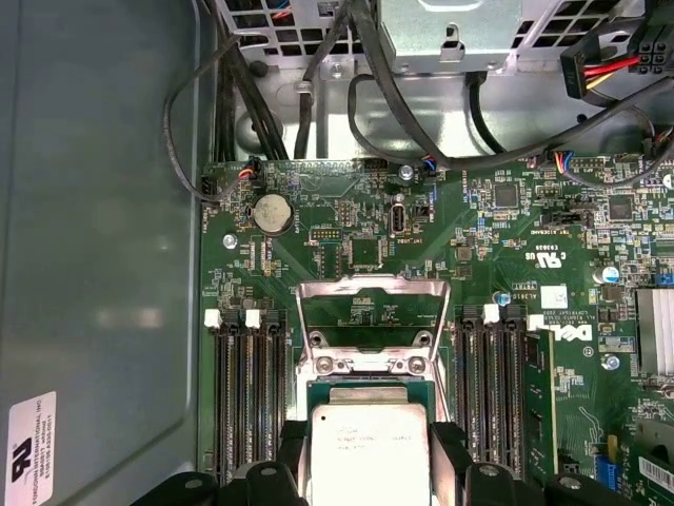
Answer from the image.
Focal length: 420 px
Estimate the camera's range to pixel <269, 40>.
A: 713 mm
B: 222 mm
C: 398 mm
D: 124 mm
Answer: B
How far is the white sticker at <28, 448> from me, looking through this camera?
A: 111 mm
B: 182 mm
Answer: A
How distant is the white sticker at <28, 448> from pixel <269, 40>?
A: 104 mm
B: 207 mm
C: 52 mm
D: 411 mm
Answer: B
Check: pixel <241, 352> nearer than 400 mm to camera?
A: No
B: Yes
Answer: B
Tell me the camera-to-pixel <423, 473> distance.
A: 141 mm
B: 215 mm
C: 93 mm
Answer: A
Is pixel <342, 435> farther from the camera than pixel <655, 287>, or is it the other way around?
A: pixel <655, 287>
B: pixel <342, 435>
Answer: A
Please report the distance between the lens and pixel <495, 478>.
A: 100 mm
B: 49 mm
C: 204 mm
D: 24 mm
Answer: A
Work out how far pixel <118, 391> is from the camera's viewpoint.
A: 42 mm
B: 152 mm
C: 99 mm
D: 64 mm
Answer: B
